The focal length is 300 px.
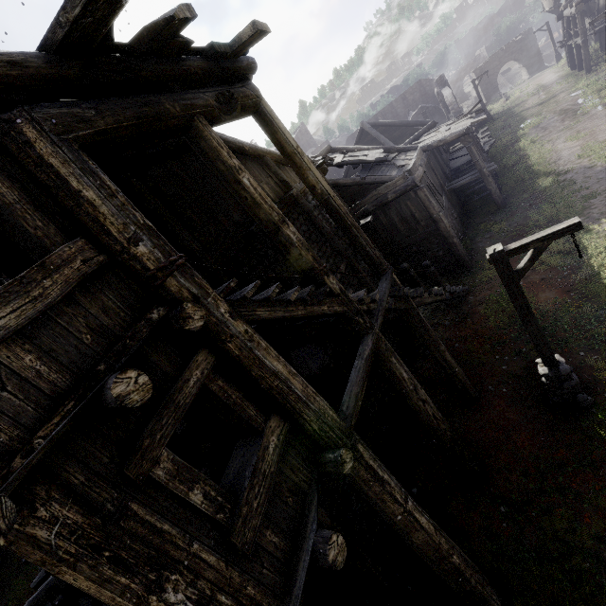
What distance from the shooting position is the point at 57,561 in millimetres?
2088

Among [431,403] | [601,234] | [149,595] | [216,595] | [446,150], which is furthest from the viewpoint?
[446,150]

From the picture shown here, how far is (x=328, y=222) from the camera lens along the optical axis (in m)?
11.0

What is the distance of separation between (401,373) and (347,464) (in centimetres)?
276

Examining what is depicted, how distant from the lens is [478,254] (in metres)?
15.1

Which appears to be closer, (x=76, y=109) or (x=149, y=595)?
(x=149, y=595)

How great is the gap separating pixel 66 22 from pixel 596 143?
23.0 meters

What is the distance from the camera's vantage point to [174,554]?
8.53 feet

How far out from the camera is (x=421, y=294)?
28.9ft

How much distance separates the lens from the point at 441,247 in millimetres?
14781

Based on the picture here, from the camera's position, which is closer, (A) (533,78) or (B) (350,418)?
(B) (350,418)

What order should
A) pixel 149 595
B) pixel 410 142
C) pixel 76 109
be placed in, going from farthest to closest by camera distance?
1. pixel 410 142
2. pixel 76 109
3. pixel 149 595

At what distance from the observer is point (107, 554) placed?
7.34 ft

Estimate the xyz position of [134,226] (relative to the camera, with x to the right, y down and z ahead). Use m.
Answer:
(-1.75, -0.79, 3.15)

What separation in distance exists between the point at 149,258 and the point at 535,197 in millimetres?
19754

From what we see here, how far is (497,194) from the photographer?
17.0 meters

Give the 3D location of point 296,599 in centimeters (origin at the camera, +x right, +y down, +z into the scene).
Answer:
(-6, 291, 297)

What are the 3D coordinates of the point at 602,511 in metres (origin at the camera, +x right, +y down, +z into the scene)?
(5.79, 4.03, 5.85)

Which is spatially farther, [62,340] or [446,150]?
[446,150]

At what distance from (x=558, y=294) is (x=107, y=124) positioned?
13.2m

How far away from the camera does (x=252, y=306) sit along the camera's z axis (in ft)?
13.4

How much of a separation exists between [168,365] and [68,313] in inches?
39.3

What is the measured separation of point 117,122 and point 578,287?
13349mm
